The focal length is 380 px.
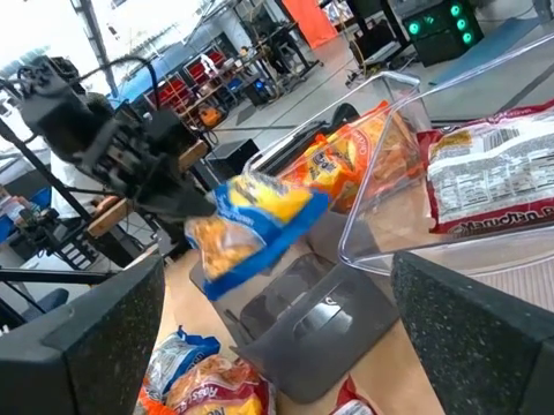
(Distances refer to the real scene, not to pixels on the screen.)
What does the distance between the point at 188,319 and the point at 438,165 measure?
389 millimetres

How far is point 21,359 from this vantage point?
0.05 metres

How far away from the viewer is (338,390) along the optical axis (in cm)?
29.5

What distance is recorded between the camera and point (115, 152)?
13.82 inches

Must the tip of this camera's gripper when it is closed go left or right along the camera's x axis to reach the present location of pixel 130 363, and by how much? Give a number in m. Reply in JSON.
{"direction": "left", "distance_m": 0.032}

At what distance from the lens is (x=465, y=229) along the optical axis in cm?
31.0

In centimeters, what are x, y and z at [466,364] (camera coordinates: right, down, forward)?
(3.9, 3.2, 7.9)

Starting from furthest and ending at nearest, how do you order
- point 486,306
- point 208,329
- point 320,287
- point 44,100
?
point 208,329 → point 44,100 → point 320,287 → point 486,306

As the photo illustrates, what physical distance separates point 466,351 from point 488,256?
150 mm

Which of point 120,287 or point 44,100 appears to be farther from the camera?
point 44,100

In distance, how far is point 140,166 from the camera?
0.36 metres

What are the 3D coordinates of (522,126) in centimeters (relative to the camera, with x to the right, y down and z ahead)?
(19.2, -6.4, 30.9)

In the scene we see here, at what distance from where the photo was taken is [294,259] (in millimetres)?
490

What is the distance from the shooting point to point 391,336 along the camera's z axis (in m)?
0.31

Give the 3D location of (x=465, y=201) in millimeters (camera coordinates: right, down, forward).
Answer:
(147, -5, 306)

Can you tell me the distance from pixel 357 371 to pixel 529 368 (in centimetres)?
25.6

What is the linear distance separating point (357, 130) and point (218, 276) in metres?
0.31

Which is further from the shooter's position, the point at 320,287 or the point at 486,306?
the point at 320,287

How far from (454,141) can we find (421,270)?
0.28 metres

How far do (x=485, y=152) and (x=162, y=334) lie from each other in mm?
473

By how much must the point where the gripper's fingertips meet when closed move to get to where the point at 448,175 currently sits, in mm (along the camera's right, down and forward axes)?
(139, -44, 209)

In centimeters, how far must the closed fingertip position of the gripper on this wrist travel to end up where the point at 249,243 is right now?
21.0

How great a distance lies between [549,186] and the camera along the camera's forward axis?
277 millimetres

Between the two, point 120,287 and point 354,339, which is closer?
point 120,287

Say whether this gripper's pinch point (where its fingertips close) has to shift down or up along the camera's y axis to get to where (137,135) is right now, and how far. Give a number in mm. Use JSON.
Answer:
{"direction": "up", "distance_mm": 90}

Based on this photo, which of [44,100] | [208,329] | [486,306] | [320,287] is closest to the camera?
[486,306]

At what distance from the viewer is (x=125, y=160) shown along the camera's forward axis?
35.5cm
